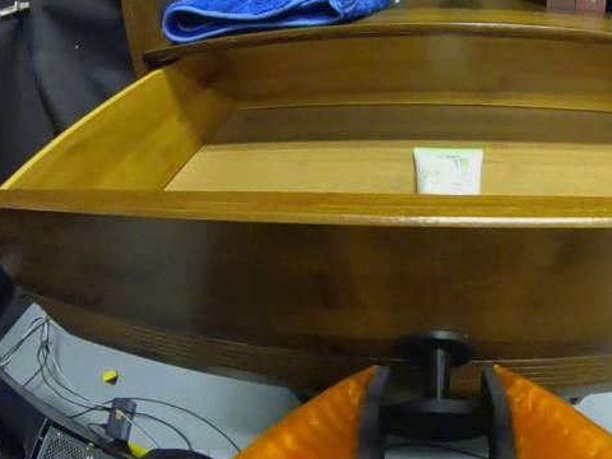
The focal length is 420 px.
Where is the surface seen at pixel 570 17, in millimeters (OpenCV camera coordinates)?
(219, -221, 270)

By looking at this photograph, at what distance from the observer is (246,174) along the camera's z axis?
0.336m

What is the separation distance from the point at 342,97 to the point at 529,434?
38.8cm

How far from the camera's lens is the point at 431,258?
10.6 cm

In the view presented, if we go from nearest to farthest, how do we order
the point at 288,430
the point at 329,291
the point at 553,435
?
the point at 553,435, the point at 288,430, the point at 329,291

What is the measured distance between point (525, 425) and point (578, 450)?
0.019 m

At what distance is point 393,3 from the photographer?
0.392m

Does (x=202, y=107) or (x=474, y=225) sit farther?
(x=202, y=107)

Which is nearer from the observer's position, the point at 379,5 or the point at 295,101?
the point at 379,5

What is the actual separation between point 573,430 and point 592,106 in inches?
14.93

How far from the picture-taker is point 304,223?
0.110m

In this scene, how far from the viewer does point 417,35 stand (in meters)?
0.257

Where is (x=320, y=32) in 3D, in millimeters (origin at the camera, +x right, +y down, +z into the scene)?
(1, -162, 274)

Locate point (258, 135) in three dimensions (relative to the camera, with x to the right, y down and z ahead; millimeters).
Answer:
(-49, -99, 388)

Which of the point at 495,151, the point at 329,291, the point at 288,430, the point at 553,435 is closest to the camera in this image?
the point at 553,435

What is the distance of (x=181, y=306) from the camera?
6.23 inches

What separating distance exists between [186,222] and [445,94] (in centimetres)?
33.2

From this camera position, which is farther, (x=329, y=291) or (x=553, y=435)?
(x=329, y=291)

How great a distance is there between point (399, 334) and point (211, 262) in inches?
2.64

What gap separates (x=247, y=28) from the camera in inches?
11.60

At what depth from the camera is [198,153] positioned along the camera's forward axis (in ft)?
1.264

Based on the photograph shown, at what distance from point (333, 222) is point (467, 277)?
0.132ft

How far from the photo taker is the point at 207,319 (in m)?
0.159
